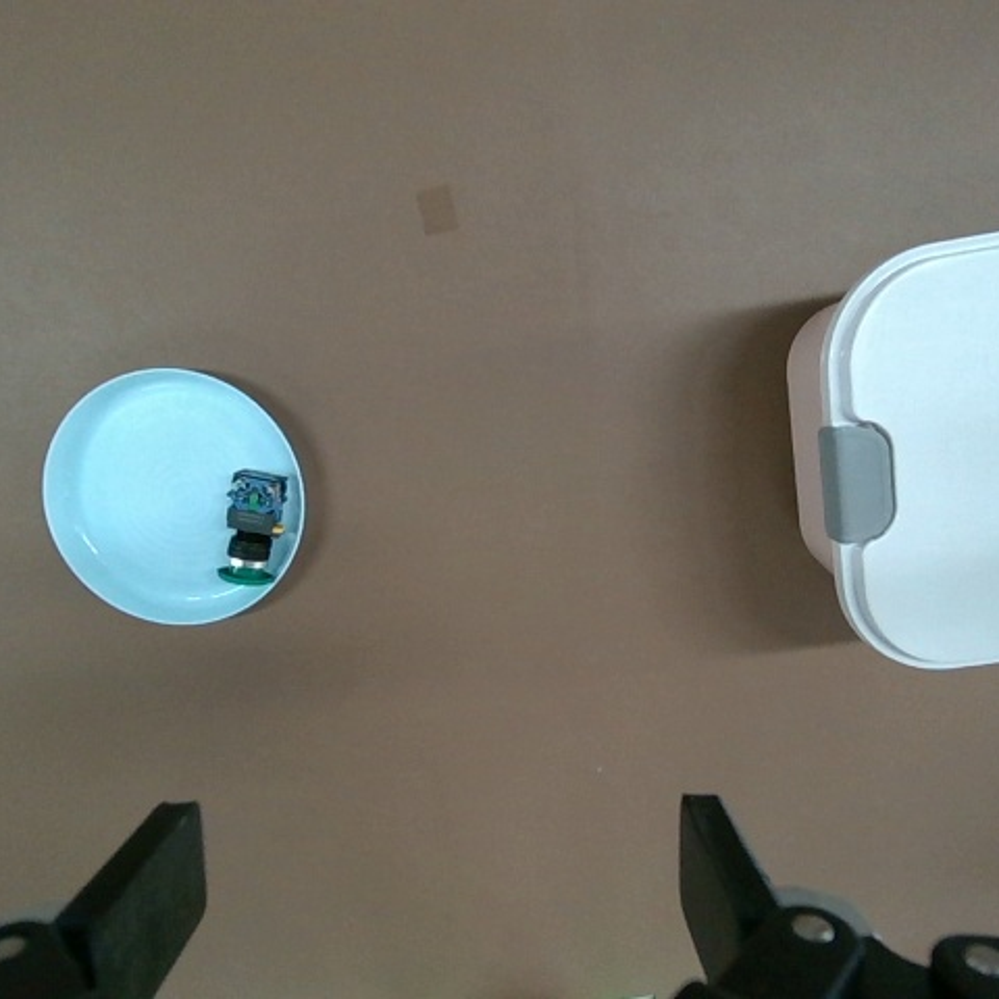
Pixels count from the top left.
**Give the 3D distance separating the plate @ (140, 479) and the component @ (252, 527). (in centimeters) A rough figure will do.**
10 centimeters

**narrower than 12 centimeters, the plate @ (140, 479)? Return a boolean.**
false

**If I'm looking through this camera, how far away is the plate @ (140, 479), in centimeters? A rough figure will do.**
59 centimeters

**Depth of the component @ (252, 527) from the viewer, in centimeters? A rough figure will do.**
56 centimeters

